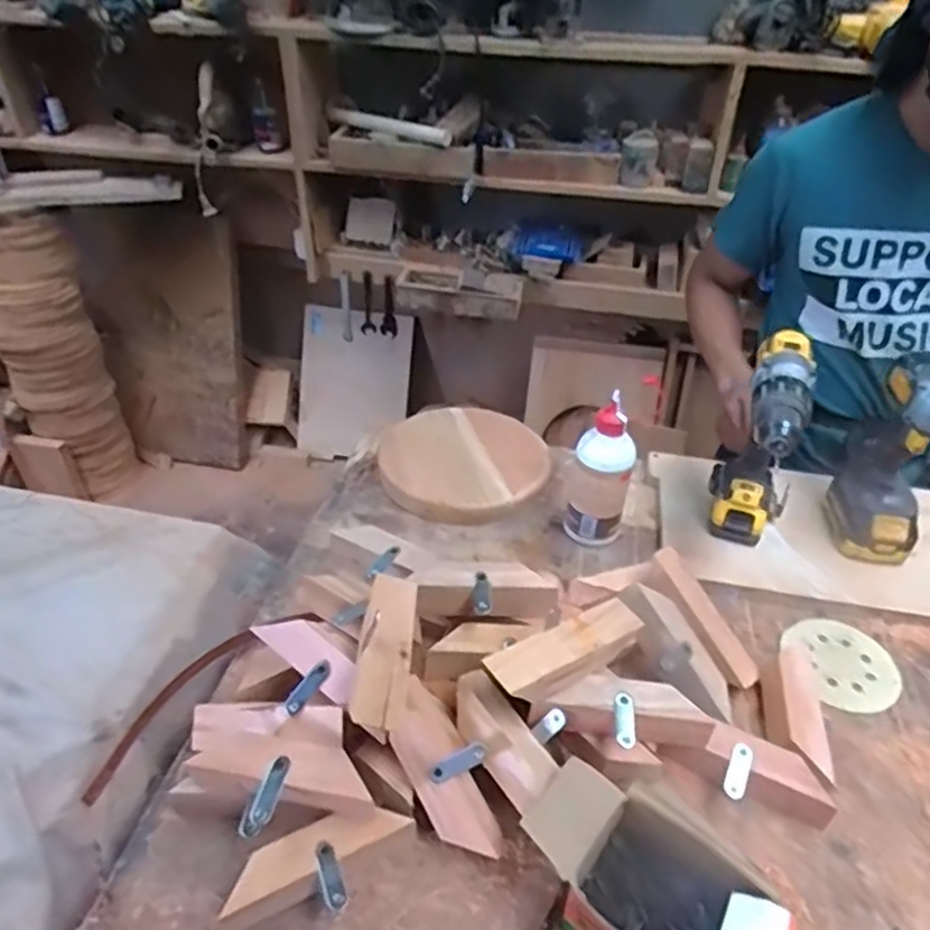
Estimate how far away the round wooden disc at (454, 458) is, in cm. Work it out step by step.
Edge pixels: (376, 465), (552, 465)
Real span ≈ 25.2 cm
Span in the image = 552 - 376 = 176 px
Focal length ≈ 720 px
Depth = focal length * real span / span in the image = 720 * 25.2 / 176 = 103.1 cm
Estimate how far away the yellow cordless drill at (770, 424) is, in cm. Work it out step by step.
Edge pixels: (797, 331), (731, 542)
Real span ≈ 26.3 cm
Span in the image = sqrt((797 - 731)^2 + (542 - 331)^2) = 221 px
Depth = focal length * real span / span in the image = 720 * 26.3 / 221 = 85.7 cm
